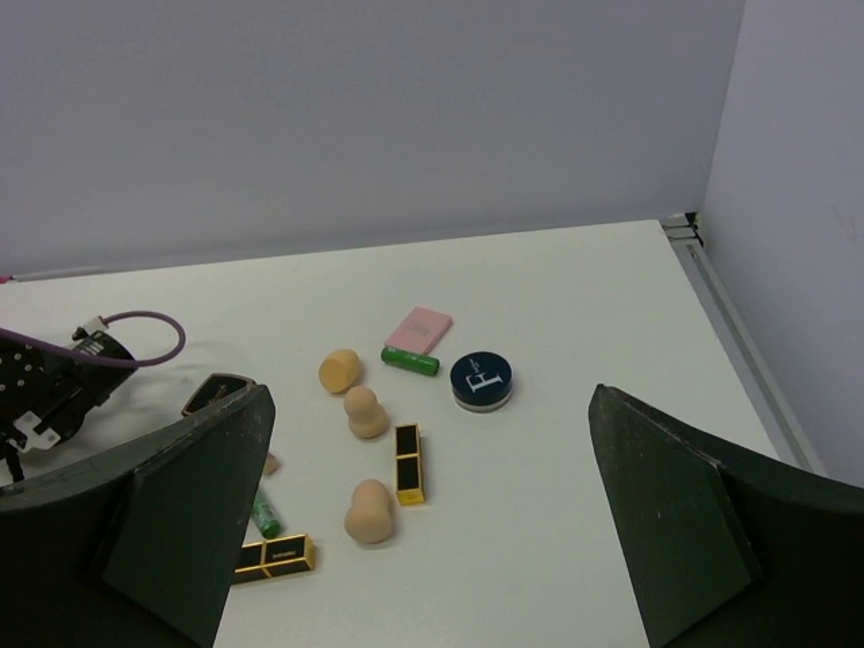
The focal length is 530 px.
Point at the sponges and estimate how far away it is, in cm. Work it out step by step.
Location: (367, 510)
Opposite edges: (369, 479), (369, 543)
Apparent size = 543 − 479 = 64 px
Physical size ≈ 5.2 cm
Distance from the camera = focal length × physical size ÷ apparent size = 530 × 5.2 ÷ 64 = 43.1 cm
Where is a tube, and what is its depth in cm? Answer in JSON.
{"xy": [408, 358], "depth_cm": 59.1}
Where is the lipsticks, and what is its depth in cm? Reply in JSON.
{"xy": [407, 463], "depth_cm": 48.0}
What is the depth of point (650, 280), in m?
0.650
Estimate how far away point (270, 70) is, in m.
0.660
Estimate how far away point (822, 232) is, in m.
0.476
